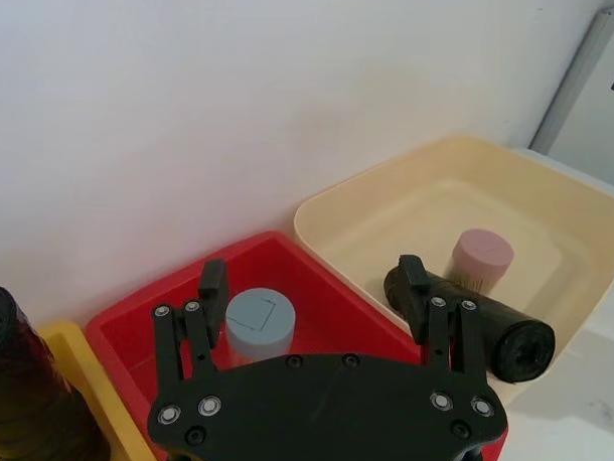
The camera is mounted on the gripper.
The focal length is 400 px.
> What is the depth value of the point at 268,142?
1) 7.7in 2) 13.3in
2) 13.3in
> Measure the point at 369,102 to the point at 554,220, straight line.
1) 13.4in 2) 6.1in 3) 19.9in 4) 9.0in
1) 13.4in
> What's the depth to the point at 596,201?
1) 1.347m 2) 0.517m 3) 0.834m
2) 0.517m
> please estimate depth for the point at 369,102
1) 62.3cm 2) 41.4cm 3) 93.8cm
2) 41.4cm
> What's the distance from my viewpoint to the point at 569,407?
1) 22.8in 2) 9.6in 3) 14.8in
3) 14.8in
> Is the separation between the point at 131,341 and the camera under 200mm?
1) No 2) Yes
1) No
